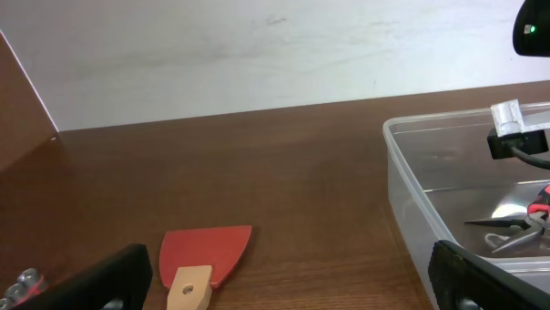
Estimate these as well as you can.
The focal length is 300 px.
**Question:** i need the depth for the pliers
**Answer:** 28 cm.

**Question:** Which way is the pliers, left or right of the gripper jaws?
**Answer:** Right.

